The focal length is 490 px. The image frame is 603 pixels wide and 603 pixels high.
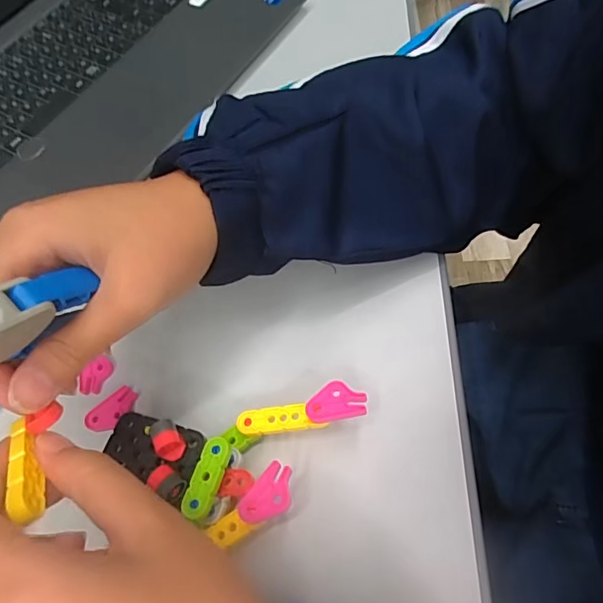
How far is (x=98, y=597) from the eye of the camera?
13.4 cm

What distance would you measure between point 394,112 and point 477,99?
5.5 centimetres

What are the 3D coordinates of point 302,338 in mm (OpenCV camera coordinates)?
(1, 23, 294)

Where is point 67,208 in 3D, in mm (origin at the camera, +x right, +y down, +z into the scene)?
(-90, -36, 186)

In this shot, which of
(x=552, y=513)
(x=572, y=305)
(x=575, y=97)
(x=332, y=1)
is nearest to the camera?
(x=575, y=97)

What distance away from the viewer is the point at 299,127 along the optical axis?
0.732ft

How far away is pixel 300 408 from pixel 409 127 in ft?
0.514

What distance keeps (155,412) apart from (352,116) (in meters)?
0.194

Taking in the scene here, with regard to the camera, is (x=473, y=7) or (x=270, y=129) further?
(x=473, y=7)

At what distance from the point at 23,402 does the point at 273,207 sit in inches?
5.13

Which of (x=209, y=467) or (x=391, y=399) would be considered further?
(x=391, y=399)

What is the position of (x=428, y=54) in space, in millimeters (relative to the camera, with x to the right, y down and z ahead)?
(79, -153, 301)

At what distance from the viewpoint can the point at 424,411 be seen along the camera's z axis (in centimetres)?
26.9

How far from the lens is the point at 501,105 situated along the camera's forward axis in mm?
272

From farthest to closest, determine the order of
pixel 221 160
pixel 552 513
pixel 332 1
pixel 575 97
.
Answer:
pixel 332 1 > pixel 552 513 > pixel 575 97 > pixel 221 160

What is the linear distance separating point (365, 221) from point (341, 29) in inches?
14.62

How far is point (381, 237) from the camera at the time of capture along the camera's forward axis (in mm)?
262

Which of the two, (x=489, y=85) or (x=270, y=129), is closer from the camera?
(x=270, y=129)

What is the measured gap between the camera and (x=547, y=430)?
400mm

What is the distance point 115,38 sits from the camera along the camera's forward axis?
42.3 cm

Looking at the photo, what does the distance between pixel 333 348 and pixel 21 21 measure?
0.417 meters

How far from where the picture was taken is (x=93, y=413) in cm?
27.7

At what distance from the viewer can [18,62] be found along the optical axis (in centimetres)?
41.5
